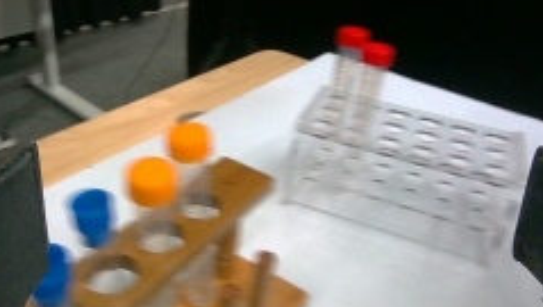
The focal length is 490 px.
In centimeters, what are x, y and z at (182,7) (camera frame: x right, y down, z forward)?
(-52.2, -85.2, 283.7)

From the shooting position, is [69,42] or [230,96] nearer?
[230,96]

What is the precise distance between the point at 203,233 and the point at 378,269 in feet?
0.531

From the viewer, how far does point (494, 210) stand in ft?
1.118

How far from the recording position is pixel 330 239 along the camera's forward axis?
0.366 metres

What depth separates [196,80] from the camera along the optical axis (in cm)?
62.5

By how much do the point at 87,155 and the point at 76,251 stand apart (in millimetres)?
153

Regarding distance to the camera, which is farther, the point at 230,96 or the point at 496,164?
the point at 230,96

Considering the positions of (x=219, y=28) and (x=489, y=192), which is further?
(x=219, y=28)

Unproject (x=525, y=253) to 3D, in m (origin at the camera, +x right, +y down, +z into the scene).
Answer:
(0.045, 0.018, 0.090)

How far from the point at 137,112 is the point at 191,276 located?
1.018ft

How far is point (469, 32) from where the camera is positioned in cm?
107.3

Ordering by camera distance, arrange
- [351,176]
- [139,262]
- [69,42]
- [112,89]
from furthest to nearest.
[69,42] → [112,89] → [351,176] → [139,262]

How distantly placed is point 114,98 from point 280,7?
750 mm

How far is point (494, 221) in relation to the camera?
34.4 centimetres

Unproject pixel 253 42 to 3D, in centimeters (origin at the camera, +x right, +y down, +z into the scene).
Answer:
(-6.3, -37.0, 163.1)

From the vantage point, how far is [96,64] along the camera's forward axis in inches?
81.85

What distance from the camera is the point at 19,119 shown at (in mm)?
1626

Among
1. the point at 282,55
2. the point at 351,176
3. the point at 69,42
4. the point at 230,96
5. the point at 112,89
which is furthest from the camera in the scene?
the point at 69,42

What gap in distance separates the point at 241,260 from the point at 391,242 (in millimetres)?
121

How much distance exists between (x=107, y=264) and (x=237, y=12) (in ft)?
4.754

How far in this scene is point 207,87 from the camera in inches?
24.01

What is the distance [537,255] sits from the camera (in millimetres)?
88
